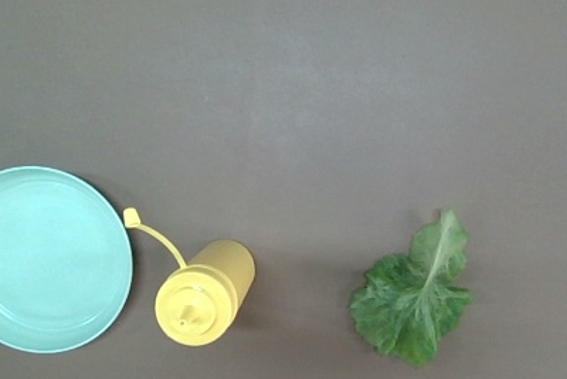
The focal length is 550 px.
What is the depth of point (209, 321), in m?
0.430
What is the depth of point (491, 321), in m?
0.608
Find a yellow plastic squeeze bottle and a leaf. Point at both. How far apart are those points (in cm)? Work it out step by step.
Yellow plastic squeeze bottle: at (200, 298), depth: about 42.7 cm
Leaf: at (408, 305), depth: about 58.5 cm
Difference in the image plane: about 18.9 cm
Depth difference = 58.5 - 42.7 = 15.8 cm
Total distance = sqrt(difference in the image plane^2 + depth difference^2) = sqrt(18.9^2 + 15.8^2) = 24.6 cm
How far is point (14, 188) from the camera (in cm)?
57.0
